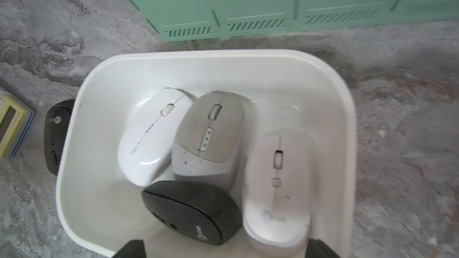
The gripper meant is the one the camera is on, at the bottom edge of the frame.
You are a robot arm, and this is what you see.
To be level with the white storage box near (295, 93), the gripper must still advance 12 centimeters.
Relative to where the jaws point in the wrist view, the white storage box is 4 centimeters up.
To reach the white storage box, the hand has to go right.
